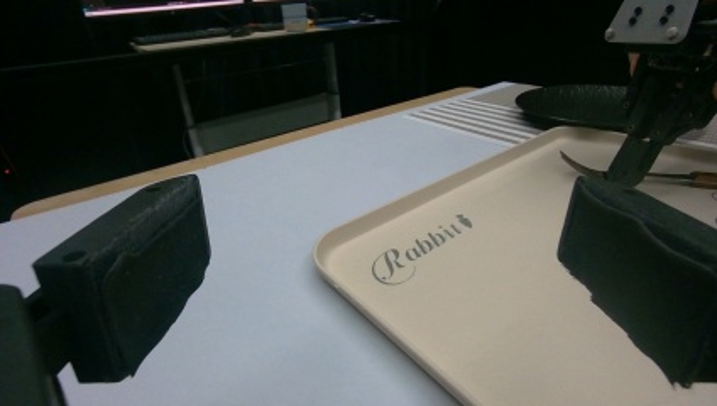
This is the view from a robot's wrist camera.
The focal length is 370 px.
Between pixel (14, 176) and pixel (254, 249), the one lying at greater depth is pixel (14, 176).
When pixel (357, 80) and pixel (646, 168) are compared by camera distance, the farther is pixel (357, 80).
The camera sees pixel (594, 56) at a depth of seventy-nine centimetres.
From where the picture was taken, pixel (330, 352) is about nineteen centimetres away.
